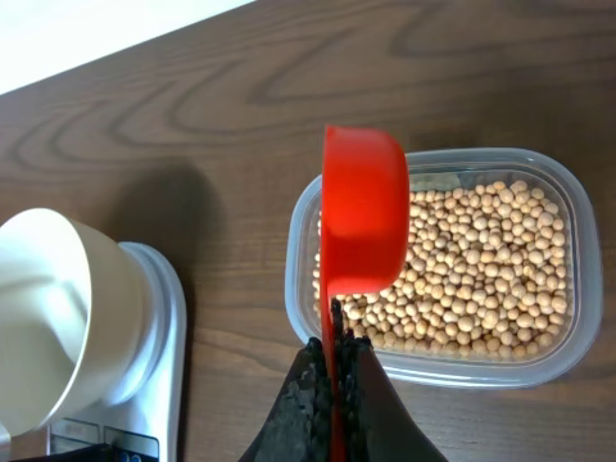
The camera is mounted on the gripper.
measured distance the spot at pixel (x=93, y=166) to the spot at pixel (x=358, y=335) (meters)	0.389
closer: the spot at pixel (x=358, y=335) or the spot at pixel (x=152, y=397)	spot at pixel (x=358, y=335)
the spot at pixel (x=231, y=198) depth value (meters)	0.377
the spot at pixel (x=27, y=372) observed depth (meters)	0.364
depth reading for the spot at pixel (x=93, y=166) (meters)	0.481
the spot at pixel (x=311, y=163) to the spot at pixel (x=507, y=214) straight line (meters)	0.170
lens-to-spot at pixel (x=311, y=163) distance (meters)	0.346
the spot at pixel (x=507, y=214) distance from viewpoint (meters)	0.220
